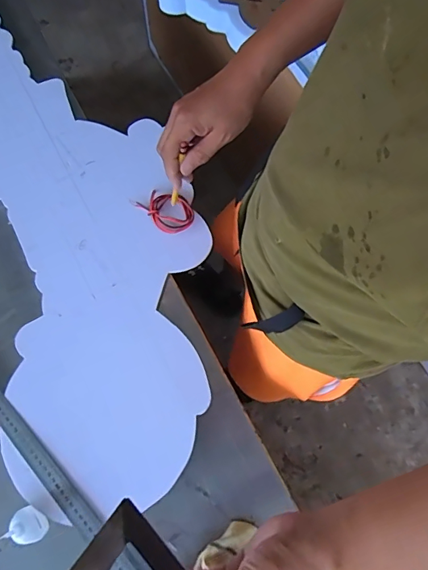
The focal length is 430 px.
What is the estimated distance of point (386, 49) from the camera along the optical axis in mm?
264

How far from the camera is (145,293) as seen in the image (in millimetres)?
701

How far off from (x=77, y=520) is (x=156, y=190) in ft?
1.689

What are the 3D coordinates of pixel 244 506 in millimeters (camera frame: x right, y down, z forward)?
(49, 394, 827)

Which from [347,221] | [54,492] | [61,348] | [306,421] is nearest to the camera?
[347,221]

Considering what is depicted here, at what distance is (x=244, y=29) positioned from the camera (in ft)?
2.842

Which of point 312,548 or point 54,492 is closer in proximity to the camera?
point 312,548

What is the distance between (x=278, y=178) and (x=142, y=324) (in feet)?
1.175

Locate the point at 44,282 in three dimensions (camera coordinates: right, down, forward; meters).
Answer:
(-0.284, -0.006, 0.699)

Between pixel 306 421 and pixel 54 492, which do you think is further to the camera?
pixel 306 421

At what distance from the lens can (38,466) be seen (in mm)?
606

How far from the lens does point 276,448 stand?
135.5cm

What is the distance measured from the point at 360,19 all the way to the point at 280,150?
16.2cm

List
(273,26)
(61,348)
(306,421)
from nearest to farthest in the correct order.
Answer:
(273,26) → (61,348) → (306,421)

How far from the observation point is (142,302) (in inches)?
27.46

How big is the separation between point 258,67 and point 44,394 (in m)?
0.532

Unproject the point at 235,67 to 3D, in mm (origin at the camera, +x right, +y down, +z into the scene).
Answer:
(22, -235, 454)

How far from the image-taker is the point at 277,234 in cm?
44.0

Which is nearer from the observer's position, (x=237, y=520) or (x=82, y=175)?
(x=237, y=520)

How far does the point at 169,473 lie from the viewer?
620mm

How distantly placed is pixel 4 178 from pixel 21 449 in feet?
1.550

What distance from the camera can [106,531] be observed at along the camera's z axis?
1.263 ft

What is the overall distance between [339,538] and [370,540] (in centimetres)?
2.3
